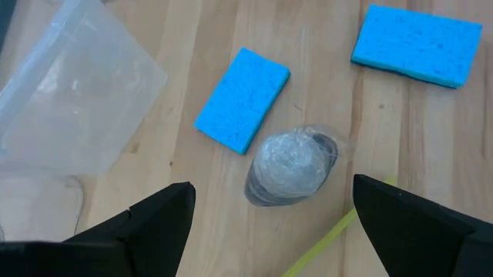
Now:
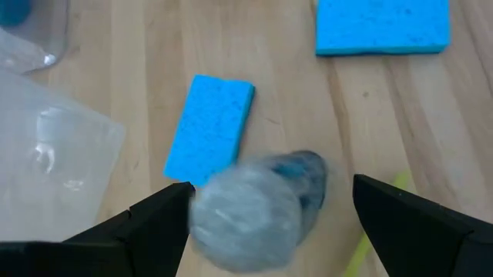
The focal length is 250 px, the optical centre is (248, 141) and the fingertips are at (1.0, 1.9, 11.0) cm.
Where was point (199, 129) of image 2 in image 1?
[233, 95]
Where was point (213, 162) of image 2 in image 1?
[239, 127]
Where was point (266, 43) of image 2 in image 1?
[310, 37]
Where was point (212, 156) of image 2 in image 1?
[239, 122]
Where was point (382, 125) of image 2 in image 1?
[387, 136]
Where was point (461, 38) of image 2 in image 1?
[476, 83]
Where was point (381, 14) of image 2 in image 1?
[417, 40]
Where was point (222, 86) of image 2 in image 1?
[263, 64]
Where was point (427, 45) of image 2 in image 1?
[446, 79]
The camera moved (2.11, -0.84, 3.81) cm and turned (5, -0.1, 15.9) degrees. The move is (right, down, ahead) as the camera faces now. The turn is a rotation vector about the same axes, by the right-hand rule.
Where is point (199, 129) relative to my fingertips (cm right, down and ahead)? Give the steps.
In image 1: (233, 95)
Lens distortion: small
Without the rotation = (233, 95) rotated by (-5, 0.1, -15.9) degrees = (225, 123)
Parallax in x = 225 - 199 = 26 px
Pixels from centre = 225 - 248 = -23 px
Depth = (focal length * move right - pixels from centre * move ahead) / parallax = (250 * 2.11 - (-23) * 3.81) / 26 = (527.5 - (-87.63)) / 26 = 615.13 / 26 = 23.7 cm
Right of the camera = (x - centre x) * depth / focal length = (199 - 248) * 23.7 / 250 = -4.6 cm
Down from the camera = (y - centre y) * depth / focal length = (129 - 141) * 23.7 / 250 = -1.1 cm
Offset = (right, down, depth) - fingertips = (-4.6, -1.1, 23.7) - (1.0, 1.9, 11.0) = (-5.6, -3.0, 12.7) cm
Between the fingers? no
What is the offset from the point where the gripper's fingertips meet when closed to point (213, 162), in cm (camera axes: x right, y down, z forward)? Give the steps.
In image 1: (239, 127)
Lens distortion: small
Without the rotation = (239, 127) rotated by (-5, 0.1, -15.9) degrees = (239, 151)
Parallax in x = 239 - 213 = 26 px
Pixels from centre = 239 - 248 = -9 px
Depth = (focal length * move right - pixels from centre * move ahead) / parallax = (250 * 2.11 - (-9) * 3.81) / 26 = (527.5 - (-34.29)) / 26 = 561.79 / 26 = 21.6 cm
Right of the camera = (x - centre x) * depth / focal length = (213 - 248) * 21.6 / 250 = -3.0 cm
Down from the camera = (y - centre y) * depth / focal length = (162 - 141) * 21.6 / 250 = 1.8 cm
Offset = (right, down, depth) - fingertips = (-3.0, 1.8, 21.6) - (1.0, 1.9, 11.0) = (-4.0, -0.1, 10.6) cm
Between the fingers? no
